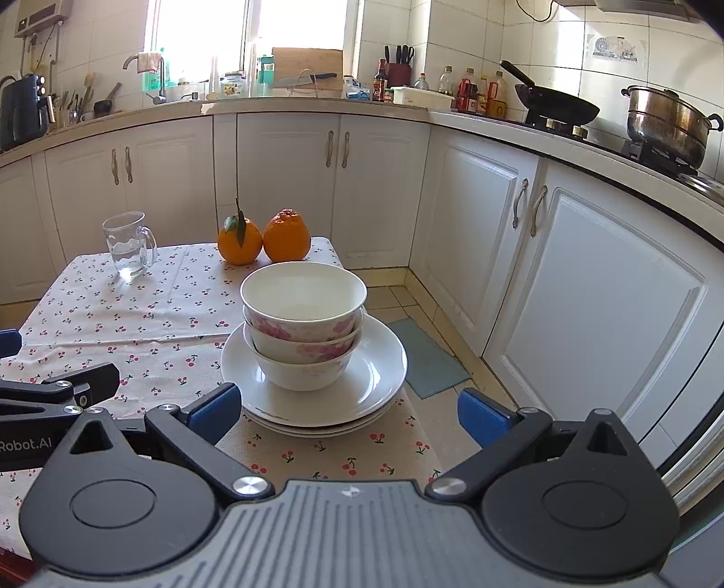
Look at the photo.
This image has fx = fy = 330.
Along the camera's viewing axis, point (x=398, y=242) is 147cm out.
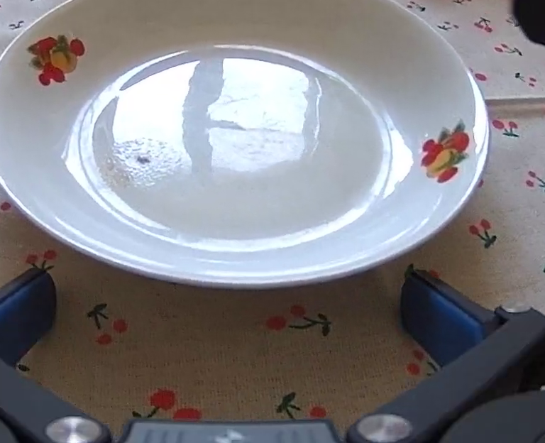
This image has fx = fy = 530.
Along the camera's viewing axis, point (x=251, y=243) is 16cm out.
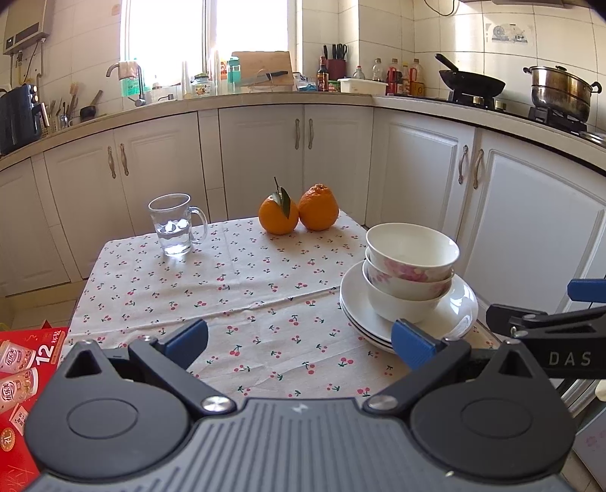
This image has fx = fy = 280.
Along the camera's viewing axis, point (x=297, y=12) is 129cm out.
